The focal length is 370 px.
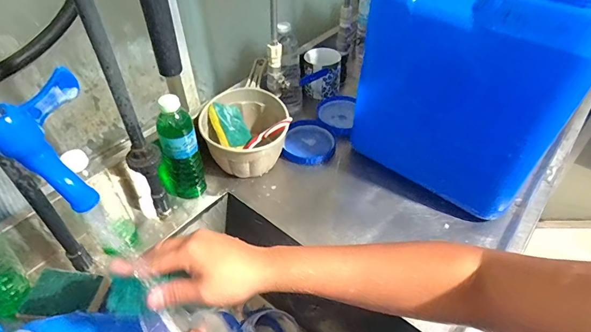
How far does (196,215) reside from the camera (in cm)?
68.8

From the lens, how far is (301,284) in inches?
14.43

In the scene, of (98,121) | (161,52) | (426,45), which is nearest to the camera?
(161,52)

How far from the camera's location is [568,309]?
0.829 ft

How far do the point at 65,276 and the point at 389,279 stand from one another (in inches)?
19.91

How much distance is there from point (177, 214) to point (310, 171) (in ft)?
0.888

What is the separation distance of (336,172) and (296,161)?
8.5cm

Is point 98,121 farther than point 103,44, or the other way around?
point 98,121

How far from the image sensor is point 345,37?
2.828 feet

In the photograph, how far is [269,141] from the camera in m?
0.698

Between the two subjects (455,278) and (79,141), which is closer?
(455,278)

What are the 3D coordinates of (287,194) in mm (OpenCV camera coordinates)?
(-15, 56, 716)

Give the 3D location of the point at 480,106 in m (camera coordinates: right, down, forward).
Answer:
(0.272, -0.088, 0.545)

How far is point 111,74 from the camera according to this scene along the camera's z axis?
47.0 centimetres

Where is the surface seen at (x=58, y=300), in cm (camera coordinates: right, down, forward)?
(-36.3, 20.5, 56.5)

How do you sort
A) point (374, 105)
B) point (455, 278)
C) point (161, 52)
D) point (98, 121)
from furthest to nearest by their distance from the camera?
point (98, 121) > point (374, 105) > point (455, 278) > point (161, 52)

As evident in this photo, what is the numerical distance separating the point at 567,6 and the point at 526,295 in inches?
13.34

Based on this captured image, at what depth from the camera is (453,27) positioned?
0.501 m

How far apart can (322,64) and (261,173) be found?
12.11 inches

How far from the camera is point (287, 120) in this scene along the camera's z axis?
2.262 ft

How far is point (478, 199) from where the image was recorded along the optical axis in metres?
0.639

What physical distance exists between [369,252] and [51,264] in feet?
1.628

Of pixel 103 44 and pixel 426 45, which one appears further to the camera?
pixel 426 45
